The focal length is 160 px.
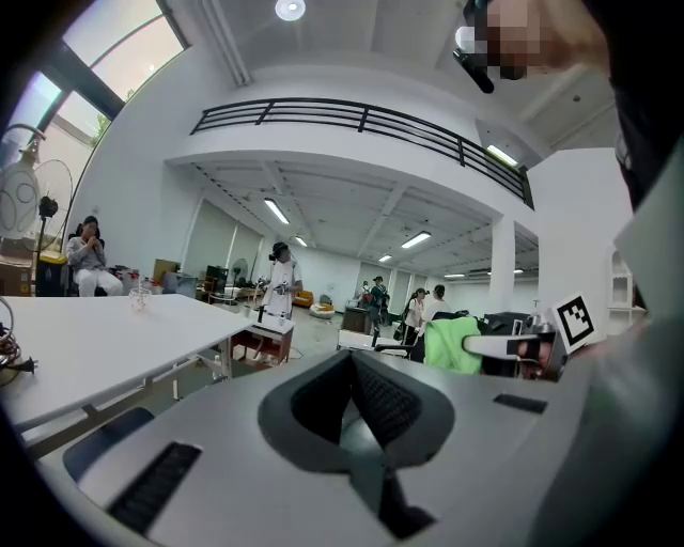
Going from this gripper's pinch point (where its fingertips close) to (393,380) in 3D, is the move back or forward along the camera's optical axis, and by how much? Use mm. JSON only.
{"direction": "back", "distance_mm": 39}

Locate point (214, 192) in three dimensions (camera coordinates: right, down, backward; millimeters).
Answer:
(-3092, -1909, -2980)

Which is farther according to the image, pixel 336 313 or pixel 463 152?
pixel 336 313

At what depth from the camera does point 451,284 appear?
6163 millimetres

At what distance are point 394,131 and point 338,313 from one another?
5.532 metres

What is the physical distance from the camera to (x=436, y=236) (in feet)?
11.921

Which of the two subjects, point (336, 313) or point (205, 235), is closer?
point (205, 235)

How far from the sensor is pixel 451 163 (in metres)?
1.621

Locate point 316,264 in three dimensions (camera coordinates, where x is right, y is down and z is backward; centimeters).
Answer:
(-104.3, -32.8, -593.7)

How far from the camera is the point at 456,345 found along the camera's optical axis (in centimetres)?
18.3

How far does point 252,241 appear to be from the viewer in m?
5.280

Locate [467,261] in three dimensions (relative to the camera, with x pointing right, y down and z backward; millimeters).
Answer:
(4171, -410, -4738)

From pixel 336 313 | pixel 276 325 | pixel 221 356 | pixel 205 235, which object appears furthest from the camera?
pixel 336 313

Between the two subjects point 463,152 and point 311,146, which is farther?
point 463,152

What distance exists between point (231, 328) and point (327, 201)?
3.062m

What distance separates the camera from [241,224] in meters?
4.566

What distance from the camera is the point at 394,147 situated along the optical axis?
160.4 centimetres

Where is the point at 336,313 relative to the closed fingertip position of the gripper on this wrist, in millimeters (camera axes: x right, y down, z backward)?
(-340, 1466, -5847)

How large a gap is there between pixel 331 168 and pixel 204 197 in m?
3.076

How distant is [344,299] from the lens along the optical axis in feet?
19.222

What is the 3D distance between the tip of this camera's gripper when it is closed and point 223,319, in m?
0.868

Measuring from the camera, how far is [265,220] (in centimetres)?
504.6

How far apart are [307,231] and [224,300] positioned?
124.08 inches

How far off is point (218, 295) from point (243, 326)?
365.0 cm

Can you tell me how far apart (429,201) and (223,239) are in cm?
505.9

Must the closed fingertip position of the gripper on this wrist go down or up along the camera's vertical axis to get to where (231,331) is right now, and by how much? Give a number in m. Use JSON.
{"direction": "down", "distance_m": 0.198}

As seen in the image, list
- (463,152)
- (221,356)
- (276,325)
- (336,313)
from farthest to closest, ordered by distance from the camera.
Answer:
(336,313)
(463,152)
(276,325)
(221,356)
